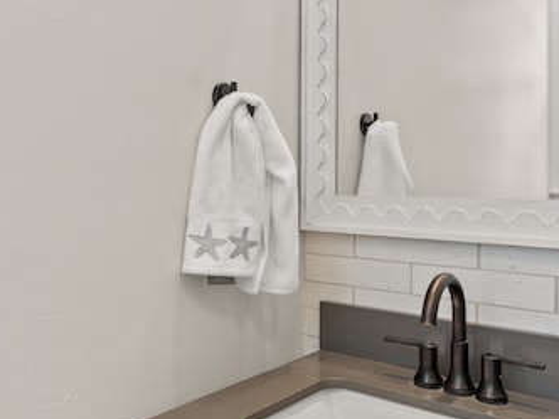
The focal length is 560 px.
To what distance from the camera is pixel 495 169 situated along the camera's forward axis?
1.09 metres

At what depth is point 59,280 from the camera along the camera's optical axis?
790 millimetres

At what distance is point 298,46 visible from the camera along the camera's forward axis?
1.27 m

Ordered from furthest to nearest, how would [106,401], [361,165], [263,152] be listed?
[361,165], [263,152], [106,401]

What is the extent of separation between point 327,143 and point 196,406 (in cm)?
62

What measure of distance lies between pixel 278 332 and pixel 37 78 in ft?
2.43

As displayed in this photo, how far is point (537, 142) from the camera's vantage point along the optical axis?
1048 mm

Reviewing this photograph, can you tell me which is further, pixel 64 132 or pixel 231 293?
pixel 231 293

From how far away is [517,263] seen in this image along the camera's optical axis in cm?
108

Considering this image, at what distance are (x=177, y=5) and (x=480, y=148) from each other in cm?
63

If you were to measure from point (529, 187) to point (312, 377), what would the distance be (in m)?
0.53

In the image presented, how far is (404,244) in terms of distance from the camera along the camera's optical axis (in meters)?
1.19

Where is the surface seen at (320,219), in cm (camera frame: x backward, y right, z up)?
(-127, 9, -2)

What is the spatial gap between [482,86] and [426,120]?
0.12 metres

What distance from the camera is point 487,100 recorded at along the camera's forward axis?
111 centimetres

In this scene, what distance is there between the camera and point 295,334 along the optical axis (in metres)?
1.29

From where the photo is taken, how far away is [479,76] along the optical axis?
1.12 meters

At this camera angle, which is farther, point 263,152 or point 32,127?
point 263,152

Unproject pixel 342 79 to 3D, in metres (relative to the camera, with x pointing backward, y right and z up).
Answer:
(-1.25, 0.13, 0.29)

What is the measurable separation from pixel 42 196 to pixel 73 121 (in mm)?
121

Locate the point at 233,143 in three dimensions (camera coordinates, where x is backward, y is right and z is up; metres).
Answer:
(-1.03, -0.09, 0.12)

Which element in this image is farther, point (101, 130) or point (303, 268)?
point (303, 268)

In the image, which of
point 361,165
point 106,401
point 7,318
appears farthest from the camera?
point 361,165
